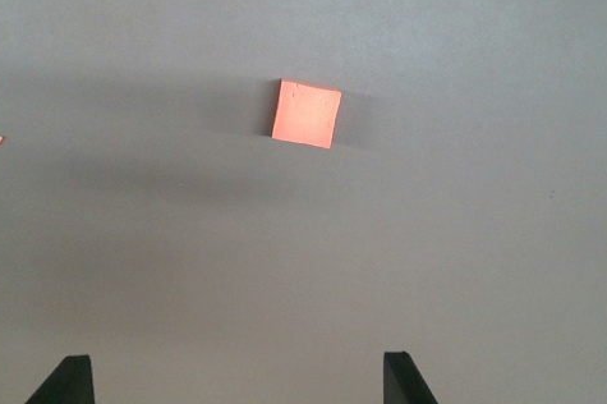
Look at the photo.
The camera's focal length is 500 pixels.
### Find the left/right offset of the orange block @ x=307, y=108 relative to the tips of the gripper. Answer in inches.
2 in right.

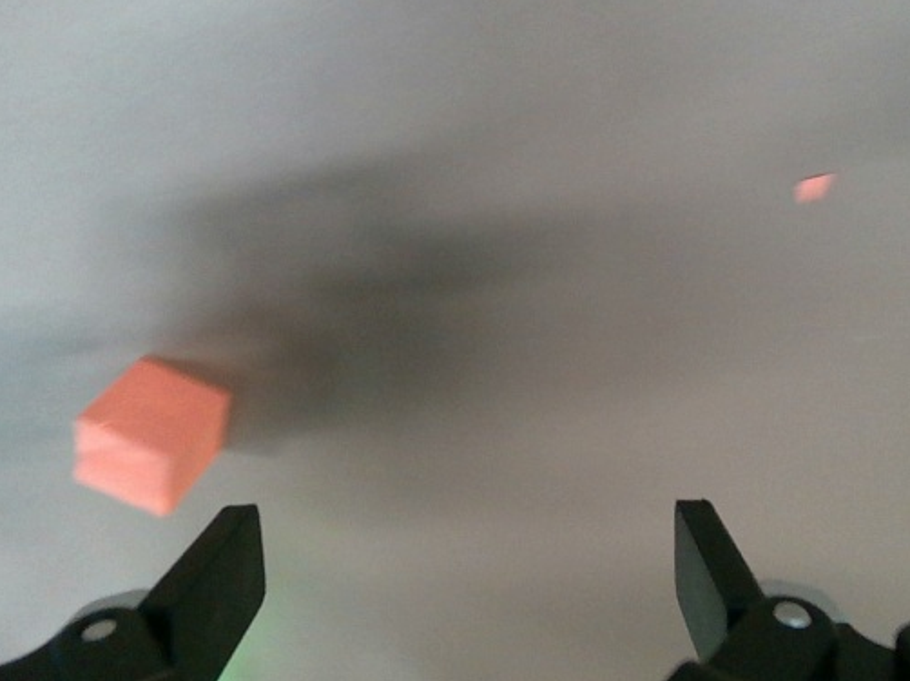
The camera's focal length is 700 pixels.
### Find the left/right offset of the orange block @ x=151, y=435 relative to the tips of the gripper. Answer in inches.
7 in left.

